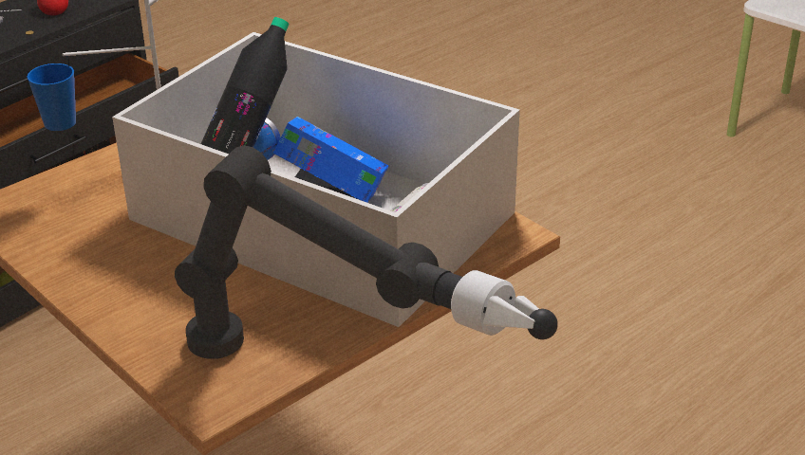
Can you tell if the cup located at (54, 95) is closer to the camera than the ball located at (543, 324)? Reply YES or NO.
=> NO
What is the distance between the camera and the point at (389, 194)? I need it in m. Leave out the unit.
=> 2.39
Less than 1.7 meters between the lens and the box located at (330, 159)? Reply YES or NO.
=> NO
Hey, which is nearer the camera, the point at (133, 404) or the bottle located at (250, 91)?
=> bottle located at (250, 91)
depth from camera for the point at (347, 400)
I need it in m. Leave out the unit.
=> 3.06
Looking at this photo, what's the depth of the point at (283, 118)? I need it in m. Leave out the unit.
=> 2.55
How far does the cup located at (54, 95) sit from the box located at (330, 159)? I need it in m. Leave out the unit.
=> 0.51
